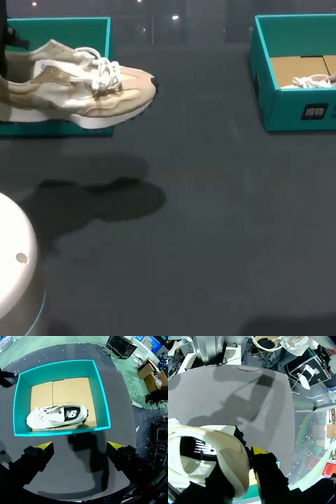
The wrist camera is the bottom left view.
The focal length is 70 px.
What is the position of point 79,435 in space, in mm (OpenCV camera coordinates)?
(-23, 75, 360)

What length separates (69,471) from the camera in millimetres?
336

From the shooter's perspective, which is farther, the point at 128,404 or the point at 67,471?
the point at 128,404

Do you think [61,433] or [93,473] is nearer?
[61,433]

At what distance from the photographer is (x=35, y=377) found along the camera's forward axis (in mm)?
277

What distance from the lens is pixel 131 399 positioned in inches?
50.48

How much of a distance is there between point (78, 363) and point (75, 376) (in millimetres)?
97

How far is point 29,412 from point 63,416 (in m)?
0.229

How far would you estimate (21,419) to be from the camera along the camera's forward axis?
9.77 inches

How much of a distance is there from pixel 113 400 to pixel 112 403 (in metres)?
0.017

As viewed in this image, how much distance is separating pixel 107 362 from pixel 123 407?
1.591 metres

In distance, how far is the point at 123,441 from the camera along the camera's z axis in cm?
39.0

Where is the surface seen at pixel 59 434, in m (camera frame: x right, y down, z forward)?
(-0.073, 0.044, 0.215)

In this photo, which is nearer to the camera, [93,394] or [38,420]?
[38,420]

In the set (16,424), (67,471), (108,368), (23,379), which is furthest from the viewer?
(108,368)

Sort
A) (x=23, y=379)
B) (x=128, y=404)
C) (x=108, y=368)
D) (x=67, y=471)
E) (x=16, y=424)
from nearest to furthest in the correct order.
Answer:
(x=16, y=424)
(x=23, y=379)
(x=67, y=471)
(x=128, y=404)
(x=108, y=368)

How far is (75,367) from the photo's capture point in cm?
28.5

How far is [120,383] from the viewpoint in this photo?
0.421m

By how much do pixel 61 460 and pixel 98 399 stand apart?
35.3 cm

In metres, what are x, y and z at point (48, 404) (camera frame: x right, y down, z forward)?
(-0.182, -0.082, 0.348)

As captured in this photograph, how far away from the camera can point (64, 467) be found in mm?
336

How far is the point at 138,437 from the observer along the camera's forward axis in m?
1.261

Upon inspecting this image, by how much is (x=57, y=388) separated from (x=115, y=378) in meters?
0.388
